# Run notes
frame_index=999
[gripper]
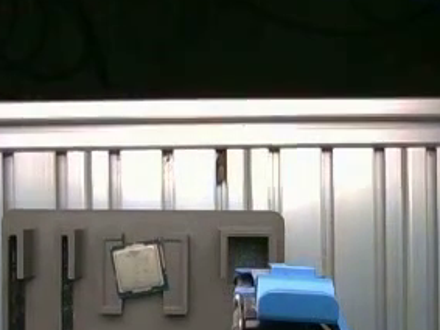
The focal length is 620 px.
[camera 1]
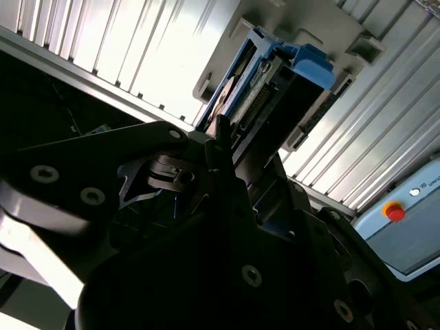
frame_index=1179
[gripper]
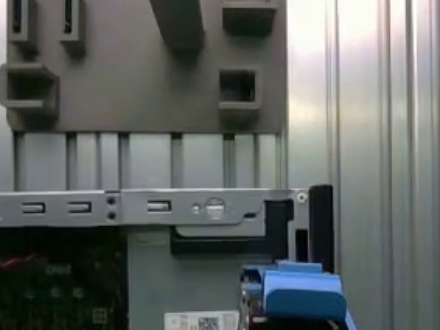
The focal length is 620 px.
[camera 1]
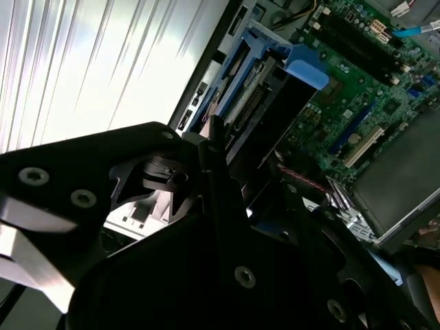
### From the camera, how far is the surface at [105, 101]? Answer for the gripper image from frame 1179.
It's roughly 47 cm from the lens.

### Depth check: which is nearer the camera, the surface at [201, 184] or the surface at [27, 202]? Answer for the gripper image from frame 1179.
The nearer one is the surface at [27, 202].

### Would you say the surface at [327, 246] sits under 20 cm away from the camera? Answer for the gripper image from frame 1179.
no

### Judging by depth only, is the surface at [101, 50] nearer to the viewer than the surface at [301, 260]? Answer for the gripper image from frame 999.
no

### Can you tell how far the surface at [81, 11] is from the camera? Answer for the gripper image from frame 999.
Looks like 132 cm.

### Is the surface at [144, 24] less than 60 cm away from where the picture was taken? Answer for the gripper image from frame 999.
no

